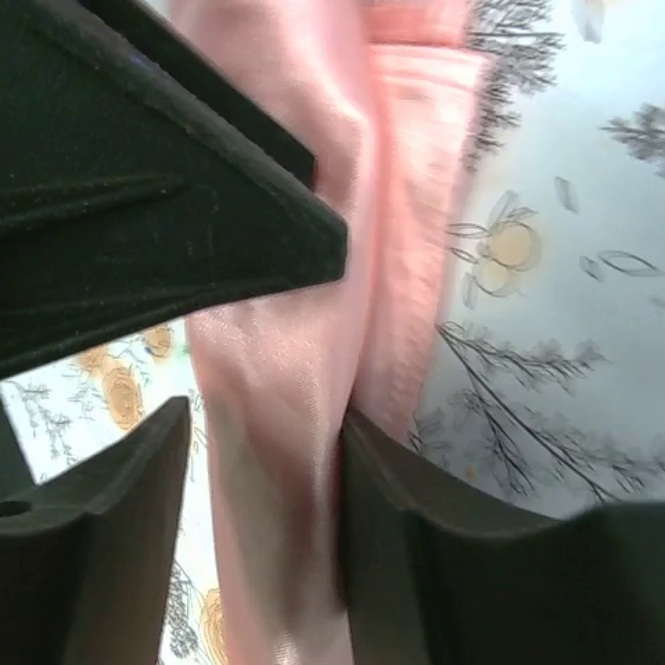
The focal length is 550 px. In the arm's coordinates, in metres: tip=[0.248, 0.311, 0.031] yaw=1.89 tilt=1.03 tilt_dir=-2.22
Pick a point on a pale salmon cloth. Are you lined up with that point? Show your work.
Pale salmon cloth: pixel (371, 83)
Going straight down, the gripper lands at: (258, 408)
Offset right in the picture ≈ 0.028 m
Offset up in the picture ≈ 0.082 m
Picture right, in the arm's axes = (cos(yaw), sin(yaw)) = (cos(1.89), sin(1.89)) = (-0.314, 0.949)
Picture up, in the arm's axes = (-sin(yaw), cos(yaw)) = (-0.949, -0.314)
Move = offset right · picture right + offset up · picture up = 0.028 · (-0.314, 0.949) + 0.082 · (-0.949, -0.314) = (-0.087, 0.001) m
Target = tip + move = (0.248, 0.311) + (-0.087, 0.001) = (0.161, 0.312) m
Distance to move = √((-0.087)² + 0.001²) = 0.087 m
Lined up (within 0.02 m)? 0.087 ≥ 0.02, so no
